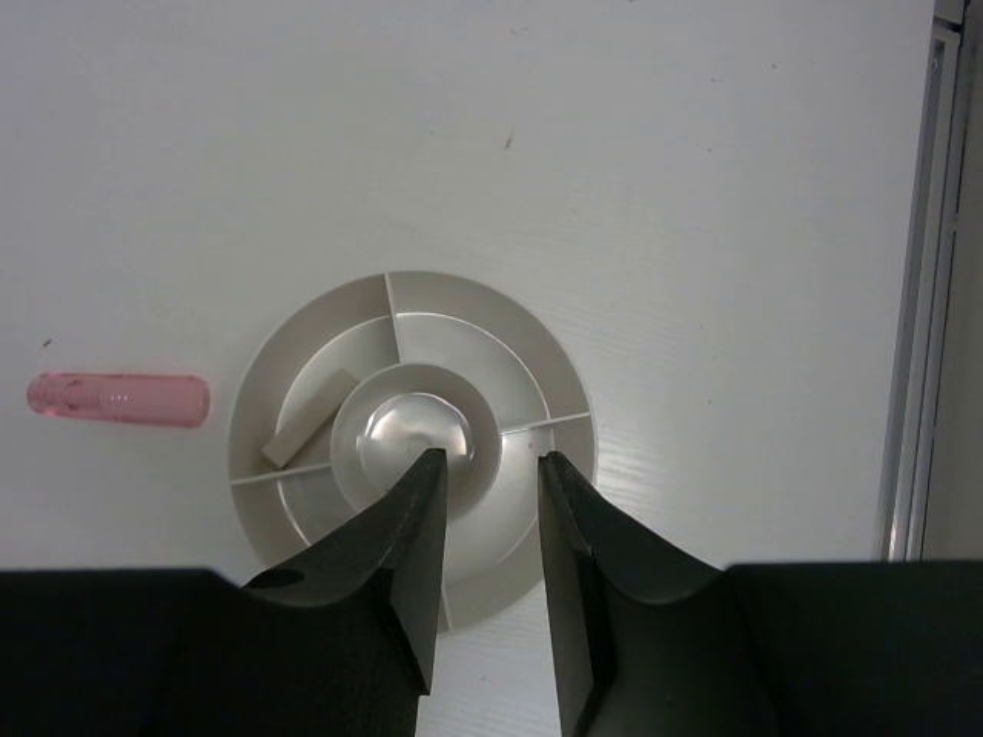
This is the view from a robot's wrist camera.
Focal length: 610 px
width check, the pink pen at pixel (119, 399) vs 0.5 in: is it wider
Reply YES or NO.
YES
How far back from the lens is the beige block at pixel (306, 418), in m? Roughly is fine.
0.26 m
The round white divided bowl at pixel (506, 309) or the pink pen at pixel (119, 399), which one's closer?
the round white divided bowl
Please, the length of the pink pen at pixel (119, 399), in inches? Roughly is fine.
4 in
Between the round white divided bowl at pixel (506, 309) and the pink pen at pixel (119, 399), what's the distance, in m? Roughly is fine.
0.21 m
